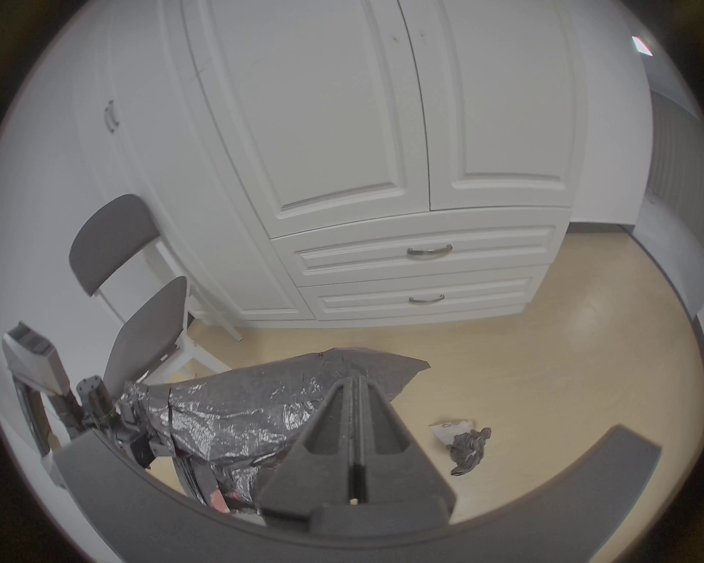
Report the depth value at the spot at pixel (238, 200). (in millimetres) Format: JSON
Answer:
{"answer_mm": 397}
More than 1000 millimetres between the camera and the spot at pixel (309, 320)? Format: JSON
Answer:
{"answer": false}
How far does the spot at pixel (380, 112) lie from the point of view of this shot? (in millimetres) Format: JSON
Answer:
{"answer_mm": 257}
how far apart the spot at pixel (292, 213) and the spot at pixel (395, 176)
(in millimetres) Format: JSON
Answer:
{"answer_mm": 244}
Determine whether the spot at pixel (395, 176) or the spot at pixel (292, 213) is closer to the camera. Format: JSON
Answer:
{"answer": "spot at pixel (395, 176)"}
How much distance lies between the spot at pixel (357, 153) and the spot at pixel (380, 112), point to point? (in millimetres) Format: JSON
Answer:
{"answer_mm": 86}
